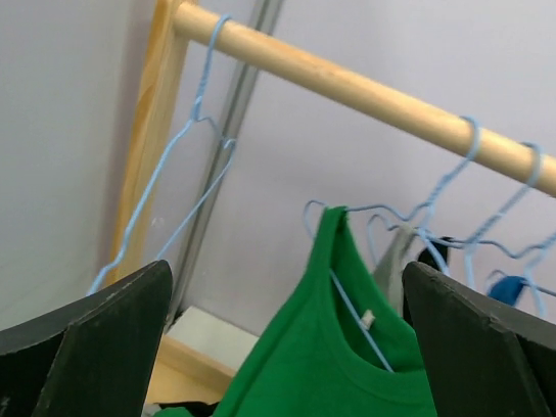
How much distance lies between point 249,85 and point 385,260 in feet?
1.269

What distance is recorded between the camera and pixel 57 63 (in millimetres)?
308

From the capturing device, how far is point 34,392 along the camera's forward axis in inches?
2.79

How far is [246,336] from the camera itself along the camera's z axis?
0.847 m

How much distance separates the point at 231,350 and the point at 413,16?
674 mm

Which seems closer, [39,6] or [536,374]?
[536,374]

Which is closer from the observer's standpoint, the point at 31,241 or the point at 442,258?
the point at 31,241

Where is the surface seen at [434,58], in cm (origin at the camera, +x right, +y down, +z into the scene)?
(23.7, -22.6, 59.5)

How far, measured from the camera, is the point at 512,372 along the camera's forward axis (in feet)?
0.247

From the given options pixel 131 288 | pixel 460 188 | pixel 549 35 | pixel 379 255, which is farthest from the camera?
pixel 379 255

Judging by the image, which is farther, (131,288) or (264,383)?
(264,383)

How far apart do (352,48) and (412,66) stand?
0.097 metres

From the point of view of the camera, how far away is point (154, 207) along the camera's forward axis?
570 millimetres

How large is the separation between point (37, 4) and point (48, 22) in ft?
0.047

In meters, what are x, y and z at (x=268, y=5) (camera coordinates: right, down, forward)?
(-0.014, -0.310, 0.617)

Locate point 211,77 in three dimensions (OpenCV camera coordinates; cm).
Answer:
(-9.4, -18.5, 57.1)

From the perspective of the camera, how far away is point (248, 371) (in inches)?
19.25

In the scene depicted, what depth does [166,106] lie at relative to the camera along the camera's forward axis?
1.365 feet

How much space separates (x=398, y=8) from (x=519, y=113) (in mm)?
242

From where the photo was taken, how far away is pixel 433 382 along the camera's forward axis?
0.118 metres

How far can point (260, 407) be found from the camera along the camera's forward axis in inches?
18.20

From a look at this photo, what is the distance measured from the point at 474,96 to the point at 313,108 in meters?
0.252

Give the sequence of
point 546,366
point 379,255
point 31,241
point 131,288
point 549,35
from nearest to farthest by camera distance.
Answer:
1. point 546,366
2. point 131,288
3. point 31,241
4. point 549,35
5. point 379,255
